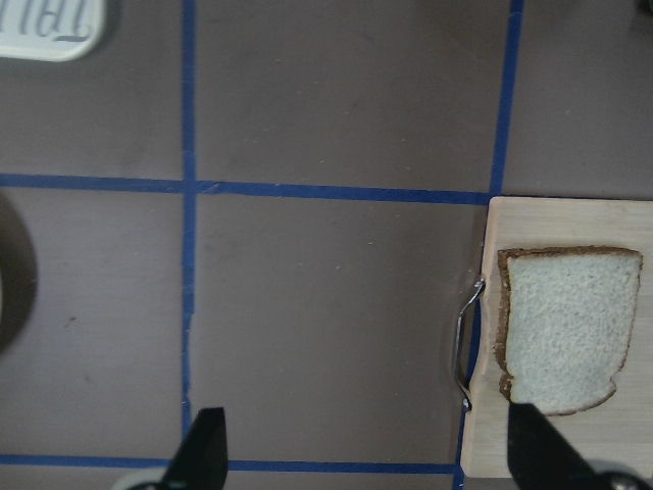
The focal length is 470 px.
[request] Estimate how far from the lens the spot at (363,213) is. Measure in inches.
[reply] The distance from the camera to the spot at (363,213) is 14.7 inches.
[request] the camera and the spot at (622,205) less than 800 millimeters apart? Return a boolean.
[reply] true
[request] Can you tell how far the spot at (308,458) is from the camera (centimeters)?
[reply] The estimated depth of the spot at (308,458) from the camera is 41.4 centimeters.
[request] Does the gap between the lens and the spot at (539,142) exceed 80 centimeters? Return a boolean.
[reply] false
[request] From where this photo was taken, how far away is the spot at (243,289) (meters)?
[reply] From where the picture was taken, the spot at (243,289) is about 0.383 meters away.
